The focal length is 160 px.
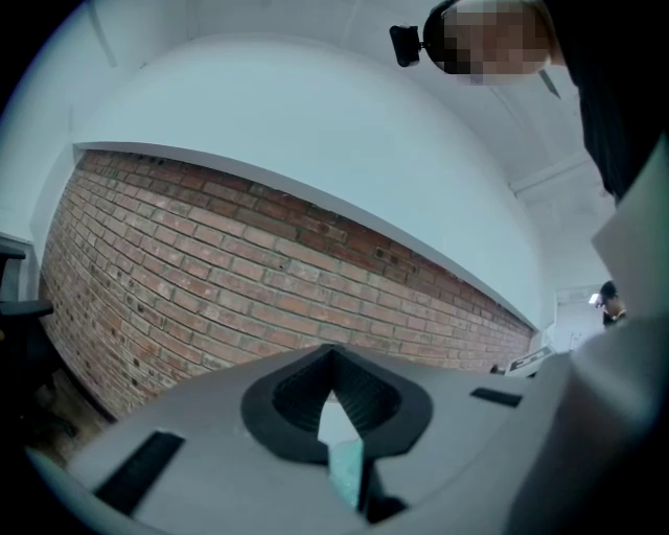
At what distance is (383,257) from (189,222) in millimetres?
758

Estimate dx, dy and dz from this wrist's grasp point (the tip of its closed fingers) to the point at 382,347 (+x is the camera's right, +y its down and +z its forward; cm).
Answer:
(19.2, 26.9, 47.2)

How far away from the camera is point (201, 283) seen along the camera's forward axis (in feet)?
1.437

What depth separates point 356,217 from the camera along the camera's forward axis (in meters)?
0.529

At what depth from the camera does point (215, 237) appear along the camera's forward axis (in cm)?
46.9

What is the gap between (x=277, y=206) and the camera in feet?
1.766

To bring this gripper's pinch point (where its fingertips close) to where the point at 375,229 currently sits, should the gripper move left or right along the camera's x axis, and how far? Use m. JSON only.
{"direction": "right", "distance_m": 0.152}

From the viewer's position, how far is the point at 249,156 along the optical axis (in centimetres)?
38.6

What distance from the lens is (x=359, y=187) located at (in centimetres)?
47.1

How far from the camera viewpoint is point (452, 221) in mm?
592

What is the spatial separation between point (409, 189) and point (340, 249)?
35.5cm

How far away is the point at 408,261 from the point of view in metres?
0.664

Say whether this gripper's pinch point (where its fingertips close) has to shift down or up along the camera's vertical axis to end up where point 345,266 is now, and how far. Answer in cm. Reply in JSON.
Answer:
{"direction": "up", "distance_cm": 5.6}

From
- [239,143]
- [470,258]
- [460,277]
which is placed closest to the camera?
[239,143]

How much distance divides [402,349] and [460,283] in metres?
0.525

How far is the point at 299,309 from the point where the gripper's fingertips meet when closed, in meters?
0.435

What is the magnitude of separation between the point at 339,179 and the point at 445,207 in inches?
19.80

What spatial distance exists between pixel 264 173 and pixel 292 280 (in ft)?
1.164

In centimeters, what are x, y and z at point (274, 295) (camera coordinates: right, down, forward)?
(-19.3, 9.2, 50.3)

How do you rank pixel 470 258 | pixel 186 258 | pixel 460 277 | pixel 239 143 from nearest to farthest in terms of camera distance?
pixel 239 143, pixel 186 258, pixel 470 258, pixel 460 277

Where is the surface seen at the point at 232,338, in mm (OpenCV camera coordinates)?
(-329, 233, 446)

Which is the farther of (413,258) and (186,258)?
(413,258)

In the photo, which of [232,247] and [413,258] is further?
[413,258]

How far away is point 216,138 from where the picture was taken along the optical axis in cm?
36.0

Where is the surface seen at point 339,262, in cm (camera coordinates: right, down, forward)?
(2.5, -1.8, 57.7)

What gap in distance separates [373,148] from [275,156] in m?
0.368
